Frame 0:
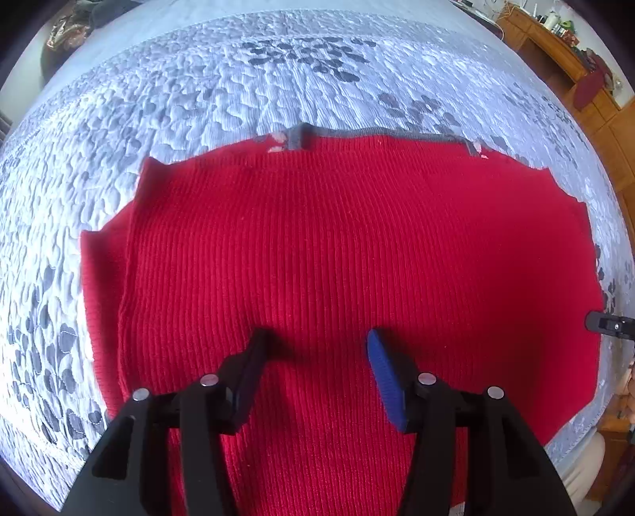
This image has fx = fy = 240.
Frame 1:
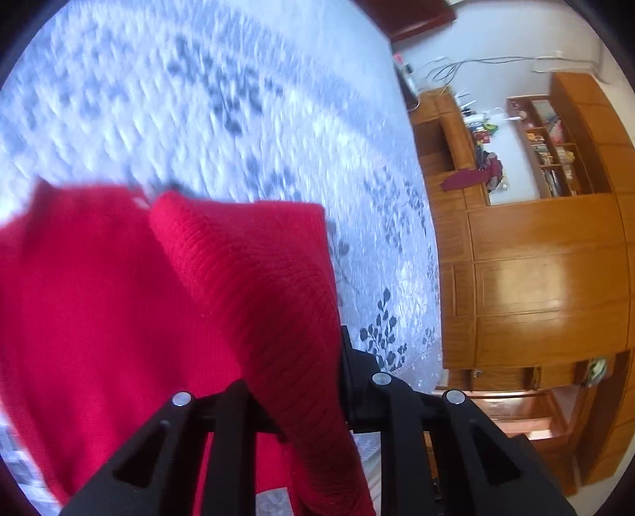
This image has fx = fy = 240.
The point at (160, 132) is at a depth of 149 mm.
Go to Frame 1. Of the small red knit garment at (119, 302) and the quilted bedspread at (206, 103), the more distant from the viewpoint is the quilted bedspread.
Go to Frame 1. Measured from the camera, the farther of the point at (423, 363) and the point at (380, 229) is the point at (423, 363).
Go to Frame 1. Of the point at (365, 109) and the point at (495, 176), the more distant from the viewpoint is the point at (495, 176).
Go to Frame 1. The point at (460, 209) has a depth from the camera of 1380 mm.
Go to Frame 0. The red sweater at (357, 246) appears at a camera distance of 133 mm.
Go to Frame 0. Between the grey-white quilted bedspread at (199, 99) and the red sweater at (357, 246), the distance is 241 mm.
